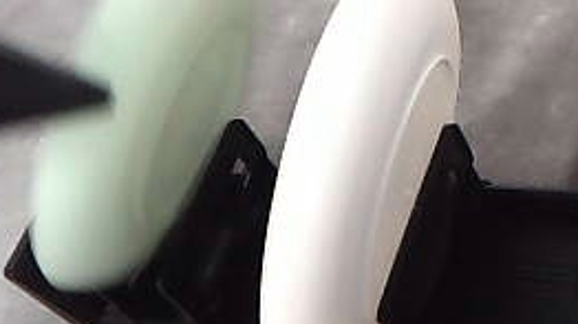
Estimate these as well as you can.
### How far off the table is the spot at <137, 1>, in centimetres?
Its height is 18.1cm.

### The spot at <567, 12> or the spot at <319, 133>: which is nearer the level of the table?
The spot at <567, 12> is lower.

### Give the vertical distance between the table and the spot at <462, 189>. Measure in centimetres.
It's 3.7cm up.

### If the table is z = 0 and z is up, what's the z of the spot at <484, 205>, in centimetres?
Its height is 1.6cm.

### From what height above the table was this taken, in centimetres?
It's 41.5cm up.

